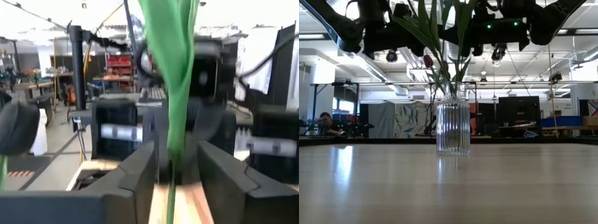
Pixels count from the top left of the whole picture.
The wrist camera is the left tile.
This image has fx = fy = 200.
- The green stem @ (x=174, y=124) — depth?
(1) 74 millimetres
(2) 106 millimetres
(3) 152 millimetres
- 2
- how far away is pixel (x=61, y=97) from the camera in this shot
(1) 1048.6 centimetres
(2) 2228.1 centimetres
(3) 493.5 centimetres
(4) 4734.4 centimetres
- 3
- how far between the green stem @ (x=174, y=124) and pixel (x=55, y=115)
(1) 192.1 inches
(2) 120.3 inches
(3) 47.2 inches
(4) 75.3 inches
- 1
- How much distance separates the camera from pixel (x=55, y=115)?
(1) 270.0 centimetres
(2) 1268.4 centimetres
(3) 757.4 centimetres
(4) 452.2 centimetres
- 4
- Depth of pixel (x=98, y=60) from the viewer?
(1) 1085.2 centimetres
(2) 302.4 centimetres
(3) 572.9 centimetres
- 3
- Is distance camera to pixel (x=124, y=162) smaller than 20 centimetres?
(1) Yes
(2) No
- 1
